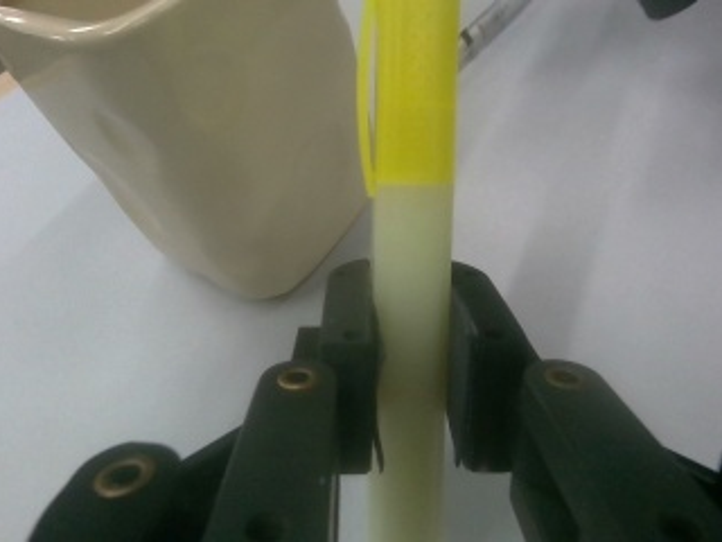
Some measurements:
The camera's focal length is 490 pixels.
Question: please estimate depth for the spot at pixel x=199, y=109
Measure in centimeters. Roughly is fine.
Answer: 12 centimeters or so.

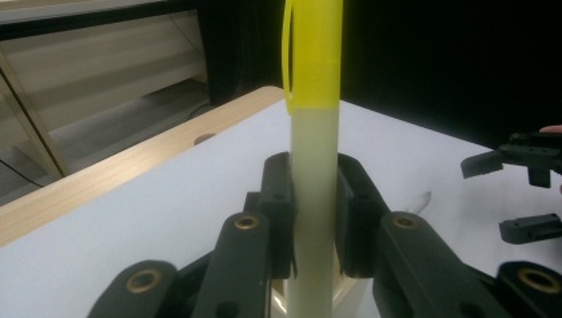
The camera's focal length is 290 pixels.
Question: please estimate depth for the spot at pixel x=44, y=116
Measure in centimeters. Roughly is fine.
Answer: 121 centimeters or so.

